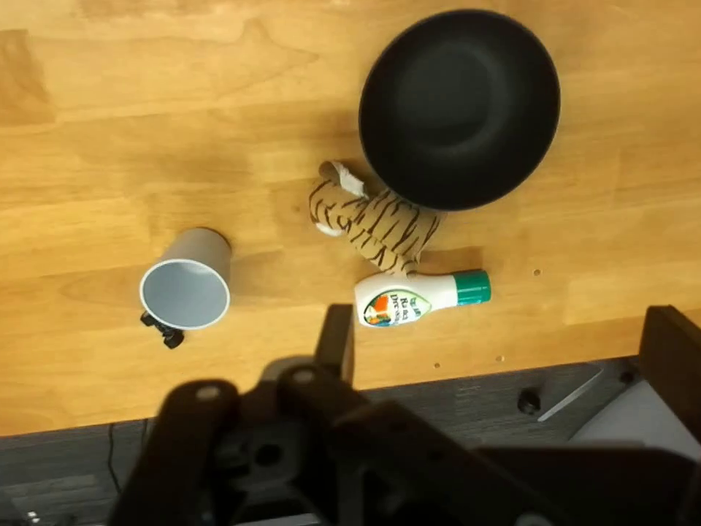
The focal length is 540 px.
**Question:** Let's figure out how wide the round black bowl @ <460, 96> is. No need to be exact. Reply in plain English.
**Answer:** The physical width of the round black bowl @ <460, 96> comes out to 7 inches.

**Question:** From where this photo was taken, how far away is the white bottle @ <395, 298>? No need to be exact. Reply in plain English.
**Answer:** The white bottle @ <395, 298> sits 22 inches from the camera.

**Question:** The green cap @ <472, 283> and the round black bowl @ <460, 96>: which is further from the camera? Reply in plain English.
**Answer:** As for the green cap @ <472, 283> and the round black bowl @ <460, 96>, the farther away is the green cap.

